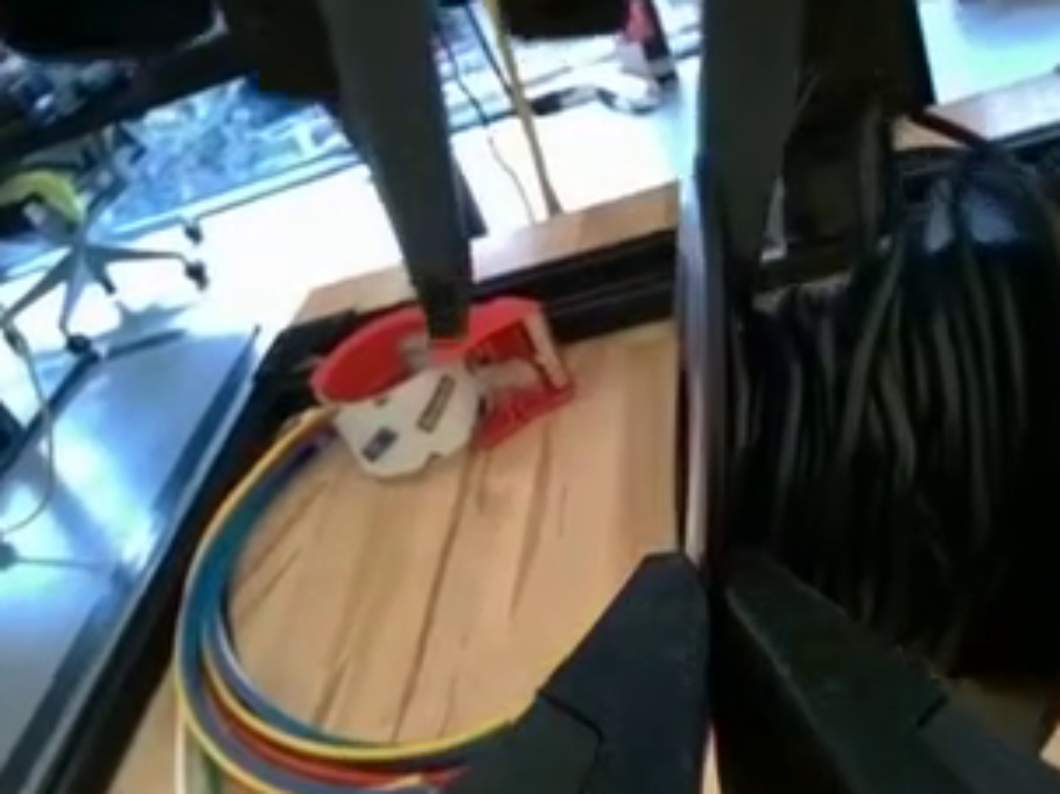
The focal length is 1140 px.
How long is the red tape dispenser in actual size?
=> 0.122 m.
